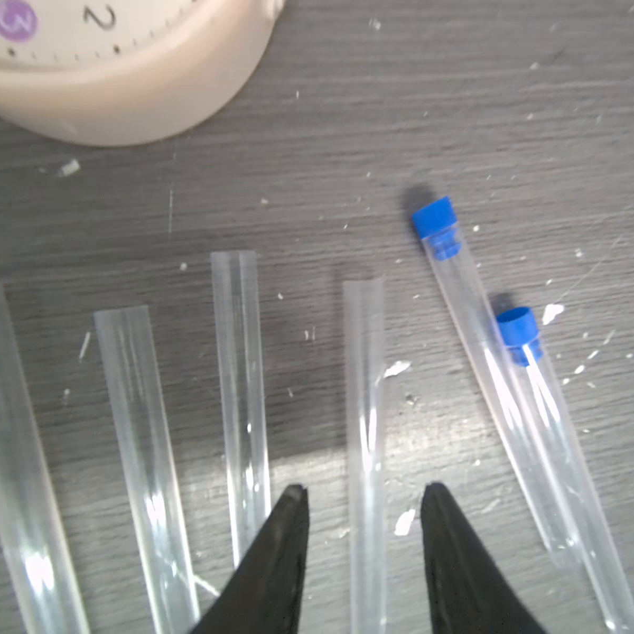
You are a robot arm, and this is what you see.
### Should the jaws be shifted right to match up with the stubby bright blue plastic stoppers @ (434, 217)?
Yes.

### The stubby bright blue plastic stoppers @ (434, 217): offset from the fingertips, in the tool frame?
Right: 0.031 metres, up: 0.056 metres, forward: 0.073 metres.

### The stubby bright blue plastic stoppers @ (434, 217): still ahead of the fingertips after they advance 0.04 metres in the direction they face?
Yes.

